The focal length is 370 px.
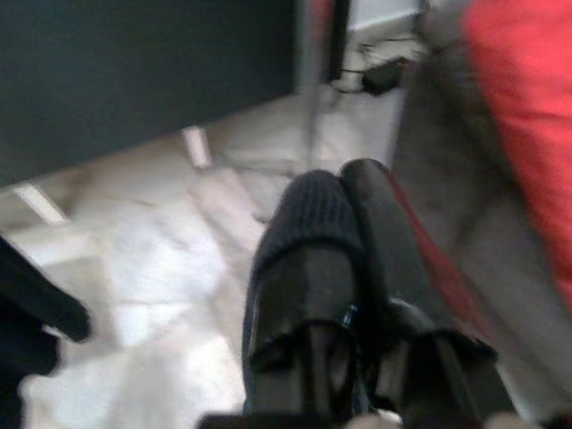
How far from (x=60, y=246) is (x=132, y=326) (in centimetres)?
29.4

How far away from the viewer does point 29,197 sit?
2.777 feet

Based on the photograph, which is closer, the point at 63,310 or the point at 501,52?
the point at 501,52

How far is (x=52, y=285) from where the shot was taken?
0.558 metres

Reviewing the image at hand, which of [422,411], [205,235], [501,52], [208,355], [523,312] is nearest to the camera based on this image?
[422,411]

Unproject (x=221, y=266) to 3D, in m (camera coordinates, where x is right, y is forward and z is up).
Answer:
(-0.146, 0.854, -0.118)

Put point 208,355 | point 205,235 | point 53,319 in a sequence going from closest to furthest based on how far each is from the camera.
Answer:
point 53,319, point 208,355, point 205,235

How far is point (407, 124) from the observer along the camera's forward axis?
589 millimetres

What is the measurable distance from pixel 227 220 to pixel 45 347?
1.501ft

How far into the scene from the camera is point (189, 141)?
3.113 feet

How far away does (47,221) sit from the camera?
0.940 meters

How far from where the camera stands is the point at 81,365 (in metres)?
0.739

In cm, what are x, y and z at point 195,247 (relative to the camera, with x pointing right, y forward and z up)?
(-21.3, 88.6, -7.8)

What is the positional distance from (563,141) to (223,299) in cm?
66.6

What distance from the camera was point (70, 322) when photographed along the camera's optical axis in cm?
60.9

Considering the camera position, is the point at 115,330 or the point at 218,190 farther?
the point at 218,190

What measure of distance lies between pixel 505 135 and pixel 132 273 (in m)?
0.775

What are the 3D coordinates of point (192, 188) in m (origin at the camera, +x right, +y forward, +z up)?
(-0.248, 0.991, 0.070)

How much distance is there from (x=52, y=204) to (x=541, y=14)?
986mm

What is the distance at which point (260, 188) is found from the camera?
985 millimetres

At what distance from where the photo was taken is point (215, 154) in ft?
3.495

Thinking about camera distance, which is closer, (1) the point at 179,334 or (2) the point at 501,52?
(2) the point at 501,52

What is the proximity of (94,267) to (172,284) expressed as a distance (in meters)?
0.195
